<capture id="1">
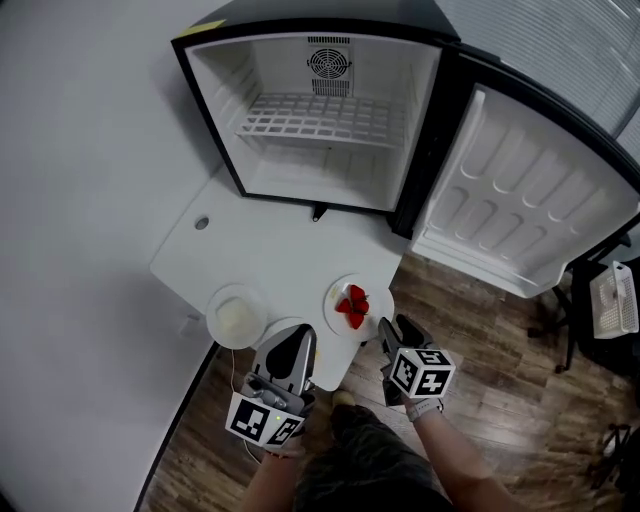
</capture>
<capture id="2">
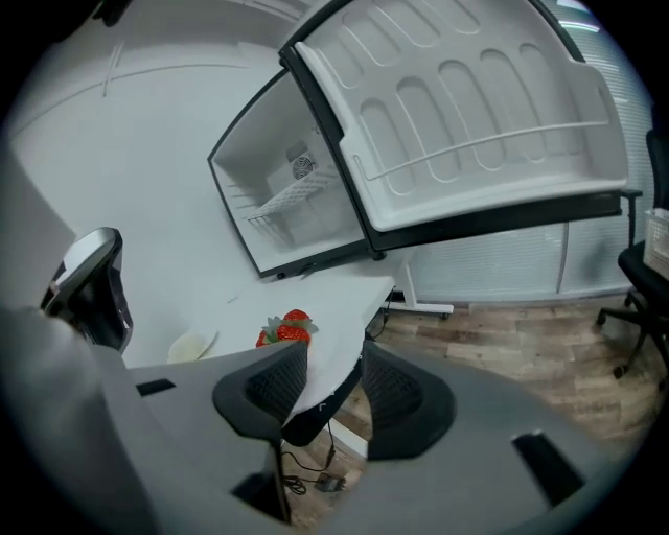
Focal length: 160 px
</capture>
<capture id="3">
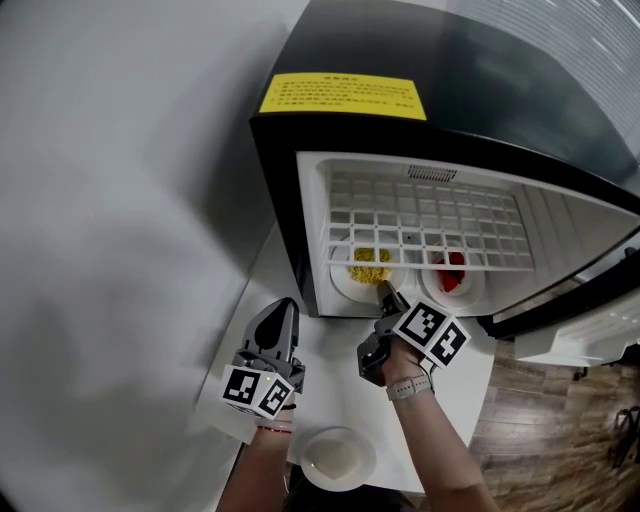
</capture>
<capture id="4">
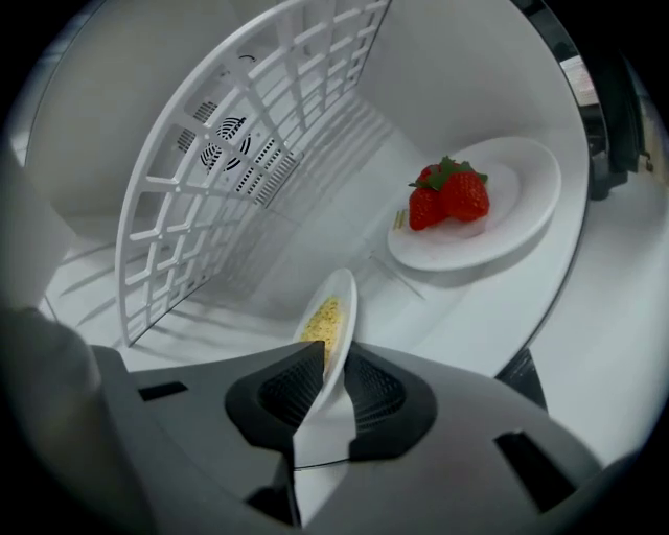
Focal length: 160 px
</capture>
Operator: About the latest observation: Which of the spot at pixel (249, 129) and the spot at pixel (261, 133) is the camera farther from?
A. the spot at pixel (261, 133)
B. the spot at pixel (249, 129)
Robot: A
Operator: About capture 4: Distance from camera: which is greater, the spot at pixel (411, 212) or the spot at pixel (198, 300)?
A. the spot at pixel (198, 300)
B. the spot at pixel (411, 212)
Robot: A
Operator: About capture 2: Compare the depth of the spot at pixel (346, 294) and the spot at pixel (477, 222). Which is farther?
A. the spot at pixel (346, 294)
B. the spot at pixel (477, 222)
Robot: A
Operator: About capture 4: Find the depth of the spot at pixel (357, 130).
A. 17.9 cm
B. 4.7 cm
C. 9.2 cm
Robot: A
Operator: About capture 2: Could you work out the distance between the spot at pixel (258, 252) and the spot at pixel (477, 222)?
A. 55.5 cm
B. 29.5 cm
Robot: A
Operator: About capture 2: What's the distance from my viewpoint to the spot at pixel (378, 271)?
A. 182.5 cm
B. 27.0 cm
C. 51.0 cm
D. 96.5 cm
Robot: B
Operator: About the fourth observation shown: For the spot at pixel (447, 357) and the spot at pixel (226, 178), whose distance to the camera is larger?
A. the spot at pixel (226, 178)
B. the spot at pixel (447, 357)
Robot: A
